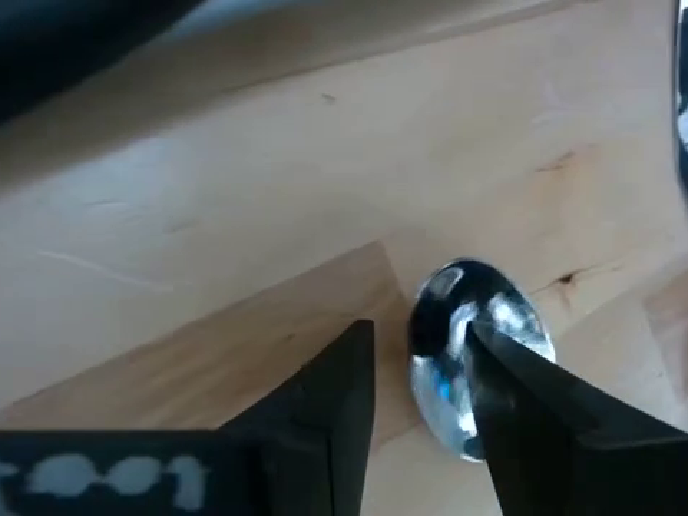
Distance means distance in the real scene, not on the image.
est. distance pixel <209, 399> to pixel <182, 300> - 0.8 inches.
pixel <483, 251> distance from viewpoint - 4.6 inches.
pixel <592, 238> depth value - 5.1 inches.
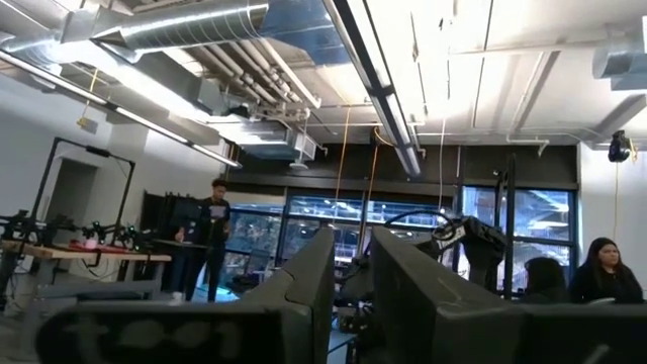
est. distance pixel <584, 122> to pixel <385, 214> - 95.6 inches.
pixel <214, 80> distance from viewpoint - 157.3 inches.
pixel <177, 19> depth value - 96.1 inches.
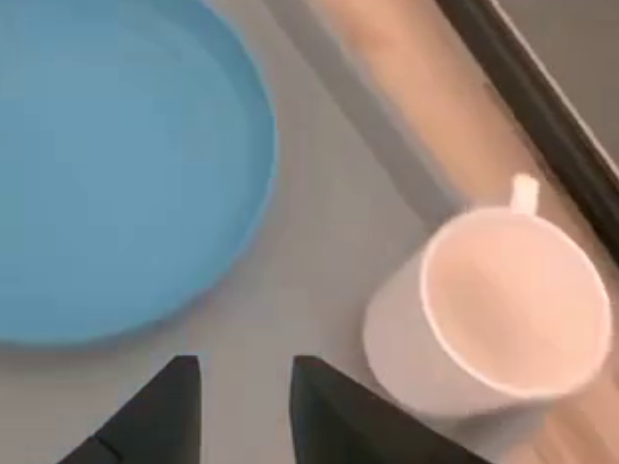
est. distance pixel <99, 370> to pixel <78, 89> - 6.8 inches.
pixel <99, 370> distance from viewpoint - 12.6 inches.
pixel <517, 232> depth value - 12.7 inches.
